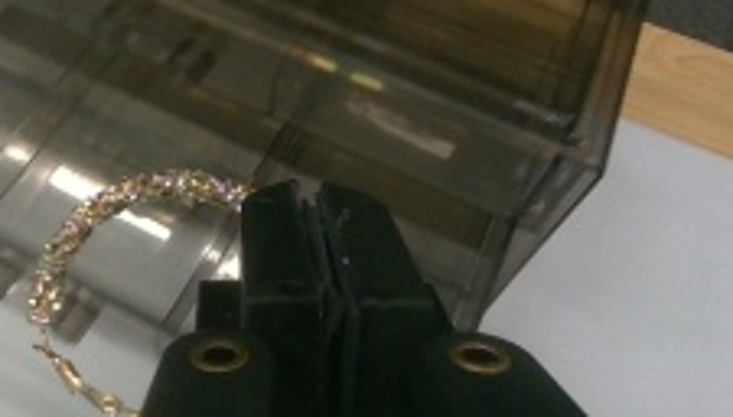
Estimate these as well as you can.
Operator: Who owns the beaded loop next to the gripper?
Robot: The photo can't tell me that.
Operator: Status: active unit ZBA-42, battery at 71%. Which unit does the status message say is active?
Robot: ZBA-42
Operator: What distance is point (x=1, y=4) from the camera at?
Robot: ~8.1 inches
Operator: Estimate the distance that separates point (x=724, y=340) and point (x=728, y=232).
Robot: ~1.9 inches
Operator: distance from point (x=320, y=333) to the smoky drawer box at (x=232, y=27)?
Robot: ~4.8 inches
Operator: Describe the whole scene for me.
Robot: A black two-fingered gripper is at the bottom of the view, with a sparkly gold-toned loop beside its fingertips. Behind it is a see-through, smoky plastic container on a pale surface. Some light wood shows at the upper right.
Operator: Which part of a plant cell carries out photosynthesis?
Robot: The chloroplast
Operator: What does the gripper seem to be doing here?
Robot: It seems to be moving a sparkly bracelet-like loop at a see-through plastic container.
